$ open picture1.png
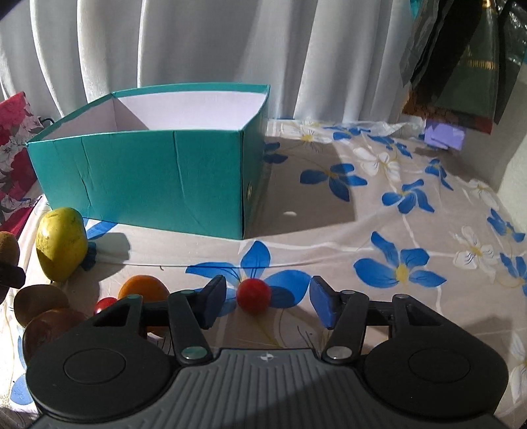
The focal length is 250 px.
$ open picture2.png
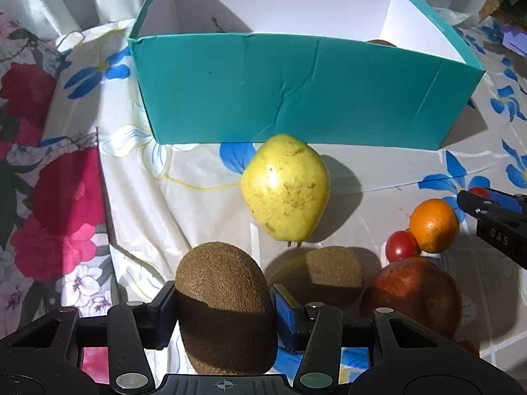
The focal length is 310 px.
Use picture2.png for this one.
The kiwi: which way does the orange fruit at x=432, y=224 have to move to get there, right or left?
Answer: left
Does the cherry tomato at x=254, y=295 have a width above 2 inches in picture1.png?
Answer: no
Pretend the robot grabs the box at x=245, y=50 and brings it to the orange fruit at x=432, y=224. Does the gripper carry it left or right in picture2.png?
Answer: right
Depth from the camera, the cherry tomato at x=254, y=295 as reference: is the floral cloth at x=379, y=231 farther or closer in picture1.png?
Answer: farther
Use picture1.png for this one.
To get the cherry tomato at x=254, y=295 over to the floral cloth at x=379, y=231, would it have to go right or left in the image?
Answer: right
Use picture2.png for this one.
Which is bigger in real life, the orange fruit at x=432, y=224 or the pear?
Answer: the pear
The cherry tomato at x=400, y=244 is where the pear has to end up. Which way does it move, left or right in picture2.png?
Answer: right
